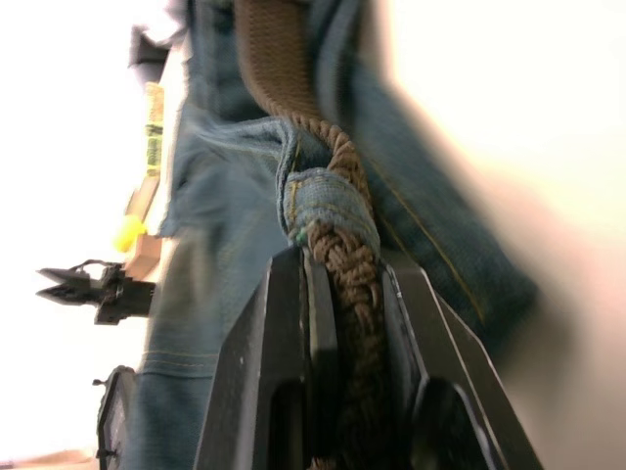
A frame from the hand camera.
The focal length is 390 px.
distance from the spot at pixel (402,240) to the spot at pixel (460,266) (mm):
16
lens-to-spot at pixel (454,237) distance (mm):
100
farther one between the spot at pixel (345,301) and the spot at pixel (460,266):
spot at pixel (460,266)
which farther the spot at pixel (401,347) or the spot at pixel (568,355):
spot at pixel (568,355)
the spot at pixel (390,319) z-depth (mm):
64
